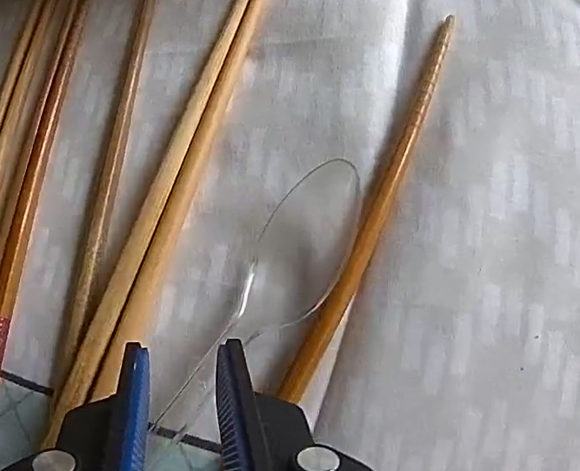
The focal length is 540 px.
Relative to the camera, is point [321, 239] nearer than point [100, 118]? Yes.
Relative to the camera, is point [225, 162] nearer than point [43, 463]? No.
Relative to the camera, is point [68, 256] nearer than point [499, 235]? No.
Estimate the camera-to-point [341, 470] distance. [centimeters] 7.9 cm.
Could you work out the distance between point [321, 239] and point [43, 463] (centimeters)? 10.4 cm.
